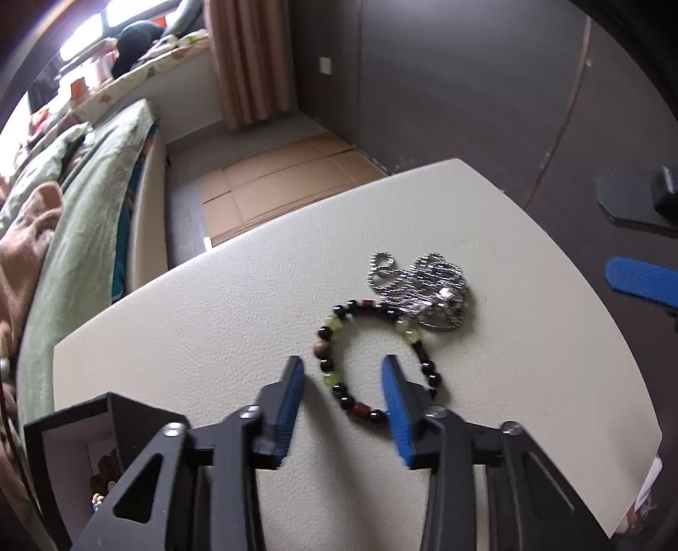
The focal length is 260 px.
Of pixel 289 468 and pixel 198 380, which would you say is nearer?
pixel 289 468

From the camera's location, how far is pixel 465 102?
1.463ft

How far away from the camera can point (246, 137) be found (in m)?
1.136

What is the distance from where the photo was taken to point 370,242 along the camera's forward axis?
0.164 m

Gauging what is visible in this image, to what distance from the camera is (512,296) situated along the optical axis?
141mm

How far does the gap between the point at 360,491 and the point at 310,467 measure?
0.084 feet

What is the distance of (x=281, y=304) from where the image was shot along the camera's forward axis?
0.144 m

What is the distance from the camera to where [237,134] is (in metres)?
1.168

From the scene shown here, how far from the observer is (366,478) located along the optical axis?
0.097m

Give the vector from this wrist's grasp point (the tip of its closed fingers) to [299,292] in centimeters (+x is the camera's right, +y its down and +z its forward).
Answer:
(-2.3, -3.6, 1.7)

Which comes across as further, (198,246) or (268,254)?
(198,246)

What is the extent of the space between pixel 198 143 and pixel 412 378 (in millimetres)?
1652

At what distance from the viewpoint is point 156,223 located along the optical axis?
0.598 m

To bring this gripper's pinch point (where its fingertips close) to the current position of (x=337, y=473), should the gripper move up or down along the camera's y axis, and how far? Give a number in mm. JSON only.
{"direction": "down", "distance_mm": 47}

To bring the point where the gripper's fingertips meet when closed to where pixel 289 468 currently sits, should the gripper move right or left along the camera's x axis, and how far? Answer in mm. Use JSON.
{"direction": "left", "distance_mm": 24}

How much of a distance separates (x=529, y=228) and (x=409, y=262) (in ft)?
0.389

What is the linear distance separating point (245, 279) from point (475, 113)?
0.629 m

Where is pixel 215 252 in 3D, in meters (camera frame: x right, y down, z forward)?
(-0.087, -0.029, 0.165)

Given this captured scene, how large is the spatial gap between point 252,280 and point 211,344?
0.151 ft

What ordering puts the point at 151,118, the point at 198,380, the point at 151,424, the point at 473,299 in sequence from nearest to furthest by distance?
the point at 151,424 < the point at 198,380 < the point at 473,299 < the point at 151,118

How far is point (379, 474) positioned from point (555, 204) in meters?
0.578

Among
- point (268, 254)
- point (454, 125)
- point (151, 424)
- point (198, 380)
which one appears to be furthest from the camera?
point (454, 125)

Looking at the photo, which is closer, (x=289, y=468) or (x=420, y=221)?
(x=289, y=468)

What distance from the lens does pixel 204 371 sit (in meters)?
0.124

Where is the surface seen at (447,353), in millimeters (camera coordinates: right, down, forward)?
(56, 31, 127)

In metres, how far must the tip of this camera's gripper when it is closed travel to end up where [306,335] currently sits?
0.023

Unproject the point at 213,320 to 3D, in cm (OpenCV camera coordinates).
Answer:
(-7.4, 1.5, 13.9)
